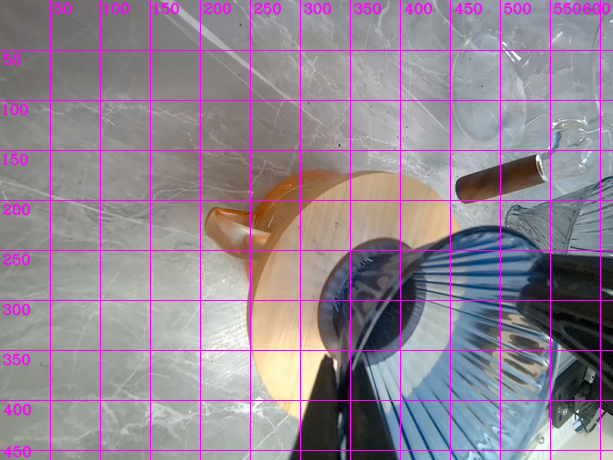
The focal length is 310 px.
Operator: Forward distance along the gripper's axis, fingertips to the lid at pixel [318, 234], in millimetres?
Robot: 50
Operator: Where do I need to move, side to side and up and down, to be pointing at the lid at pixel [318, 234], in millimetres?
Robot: left by 9; up by 16
